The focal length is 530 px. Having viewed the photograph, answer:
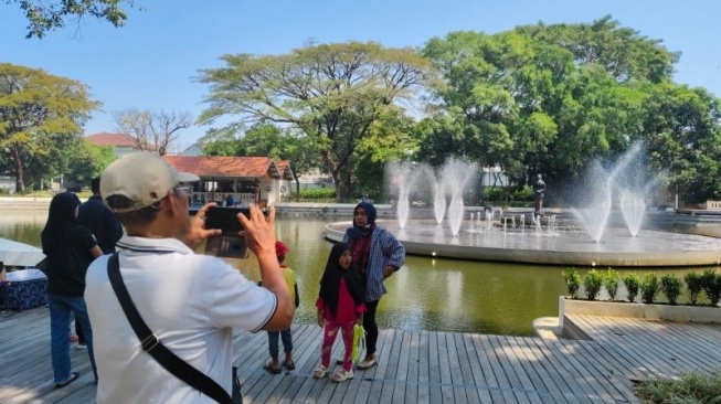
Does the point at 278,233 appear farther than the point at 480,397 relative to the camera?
Yes

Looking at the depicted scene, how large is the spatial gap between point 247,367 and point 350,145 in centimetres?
3457

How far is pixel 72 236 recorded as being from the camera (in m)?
4.00

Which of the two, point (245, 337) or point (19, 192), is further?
point (19, 192)

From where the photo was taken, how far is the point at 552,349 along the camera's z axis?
218 inches

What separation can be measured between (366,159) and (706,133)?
22718 millimetres

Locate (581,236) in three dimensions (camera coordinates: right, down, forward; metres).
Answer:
(7.68, 1.21, 18.38)

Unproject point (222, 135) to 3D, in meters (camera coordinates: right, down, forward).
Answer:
(-10.08, -4.88, 38.59)

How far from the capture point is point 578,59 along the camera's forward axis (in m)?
42.5

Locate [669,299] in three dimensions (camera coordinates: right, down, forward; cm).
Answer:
(429, 136, 734)

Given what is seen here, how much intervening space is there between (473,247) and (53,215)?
11286mm

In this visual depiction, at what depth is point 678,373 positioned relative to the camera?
4875mm

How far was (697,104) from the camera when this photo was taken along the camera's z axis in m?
34.7

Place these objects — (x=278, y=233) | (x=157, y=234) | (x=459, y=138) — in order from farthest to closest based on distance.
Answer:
(x=459, y=138)
(x=278, y=233)
(x=157, y=234)

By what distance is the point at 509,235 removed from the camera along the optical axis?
1833 cm

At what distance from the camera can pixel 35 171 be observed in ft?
157

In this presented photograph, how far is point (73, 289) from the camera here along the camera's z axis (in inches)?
157

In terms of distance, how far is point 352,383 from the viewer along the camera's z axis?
4.39m

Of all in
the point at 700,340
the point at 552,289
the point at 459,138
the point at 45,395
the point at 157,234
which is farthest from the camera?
the point at 459,138

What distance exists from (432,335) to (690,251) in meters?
11.4

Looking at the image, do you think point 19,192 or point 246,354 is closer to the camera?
point 246,354

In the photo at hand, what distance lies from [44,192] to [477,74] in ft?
119

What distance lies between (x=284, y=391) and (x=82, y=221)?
85.3 inches
